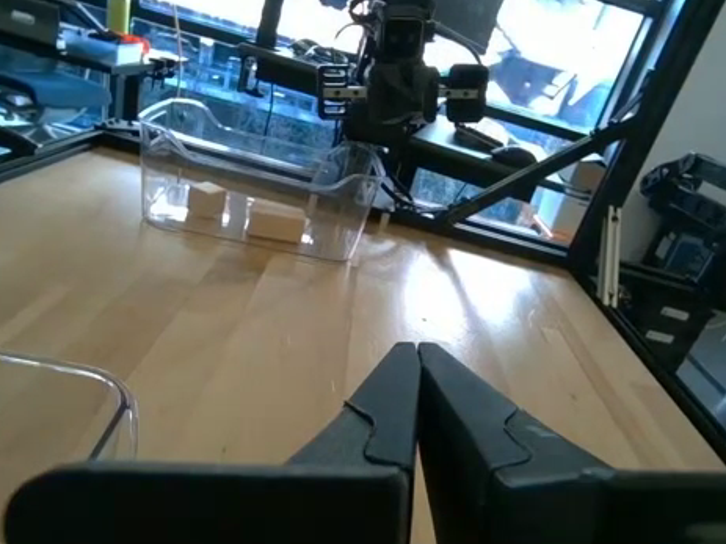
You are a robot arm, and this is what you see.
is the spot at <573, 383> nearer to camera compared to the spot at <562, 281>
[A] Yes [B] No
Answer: [A] Yes
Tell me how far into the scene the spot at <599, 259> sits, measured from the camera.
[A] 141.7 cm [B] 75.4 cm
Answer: [B] 75.4 cm
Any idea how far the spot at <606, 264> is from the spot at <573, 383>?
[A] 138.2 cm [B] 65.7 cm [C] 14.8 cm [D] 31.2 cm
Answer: [D] 31.2 cm
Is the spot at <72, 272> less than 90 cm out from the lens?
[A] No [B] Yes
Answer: [B] Yes
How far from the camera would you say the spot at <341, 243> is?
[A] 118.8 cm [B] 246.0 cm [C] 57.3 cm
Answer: [C] 57.3 cm
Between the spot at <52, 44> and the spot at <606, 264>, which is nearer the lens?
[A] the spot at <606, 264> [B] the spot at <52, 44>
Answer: [A] the spot at <606, 264>
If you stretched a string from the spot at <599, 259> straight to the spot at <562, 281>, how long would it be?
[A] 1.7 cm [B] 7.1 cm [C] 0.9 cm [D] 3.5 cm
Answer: [B] 7.1 cm
